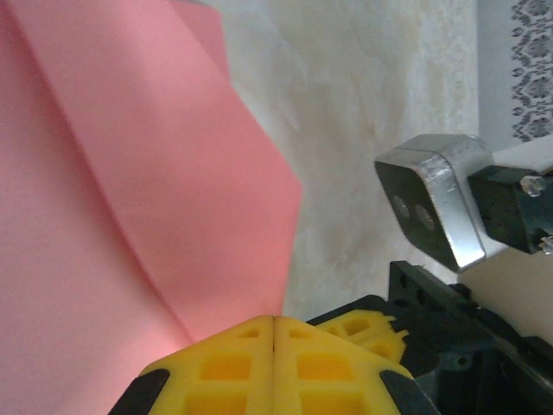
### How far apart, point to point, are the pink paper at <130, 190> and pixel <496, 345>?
124 mm.

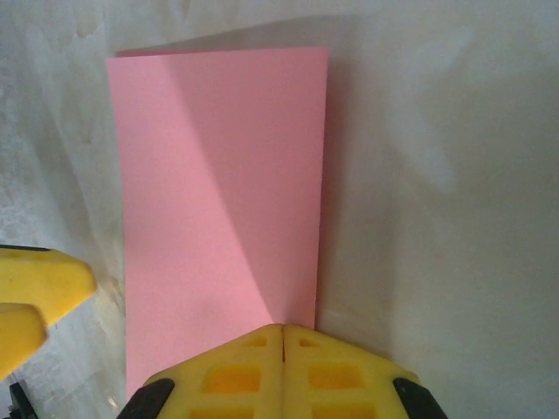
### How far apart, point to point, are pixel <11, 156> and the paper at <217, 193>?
237 mm.

